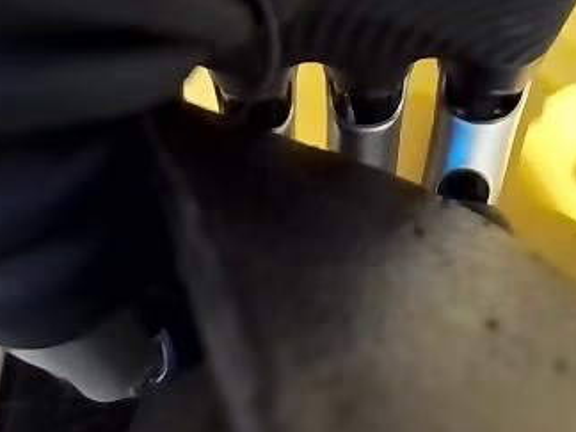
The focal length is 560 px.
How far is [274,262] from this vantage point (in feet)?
0.210

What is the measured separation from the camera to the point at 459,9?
0.080 metres

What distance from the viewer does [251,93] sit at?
3.74 inches

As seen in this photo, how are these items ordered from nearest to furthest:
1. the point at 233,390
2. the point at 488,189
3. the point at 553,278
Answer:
the point at 233,390, the point at 553,278, the point at 488,189

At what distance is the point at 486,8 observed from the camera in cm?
8.0

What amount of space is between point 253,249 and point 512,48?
0.054 m

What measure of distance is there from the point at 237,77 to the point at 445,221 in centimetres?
3.6

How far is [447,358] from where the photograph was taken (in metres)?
0.058

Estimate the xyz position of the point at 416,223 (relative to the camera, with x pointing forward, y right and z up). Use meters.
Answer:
(0.076, 0.017, -0.001)

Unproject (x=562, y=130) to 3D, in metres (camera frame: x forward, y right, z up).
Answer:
(0.157, 0.076, 0.023)

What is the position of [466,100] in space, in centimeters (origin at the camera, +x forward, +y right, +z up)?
(10.8, 3.3, 2.1)

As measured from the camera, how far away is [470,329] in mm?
62

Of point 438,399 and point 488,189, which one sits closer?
point 438,399

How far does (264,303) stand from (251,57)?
0.115 feet

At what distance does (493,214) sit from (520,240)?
0.041 m

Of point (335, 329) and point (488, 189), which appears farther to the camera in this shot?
point (488, 189)

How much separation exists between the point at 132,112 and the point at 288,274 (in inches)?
0.97

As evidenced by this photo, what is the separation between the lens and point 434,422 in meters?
0.051

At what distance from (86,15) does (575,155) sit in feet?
0.457

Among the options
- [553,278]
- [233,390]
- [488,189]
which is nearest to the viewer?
[233,390]

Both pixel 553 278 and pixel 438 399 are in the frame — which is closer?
pixel 438 399

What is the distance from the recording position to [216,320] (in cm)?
5.8

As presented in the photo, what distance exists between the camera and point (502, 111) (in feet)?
0.357
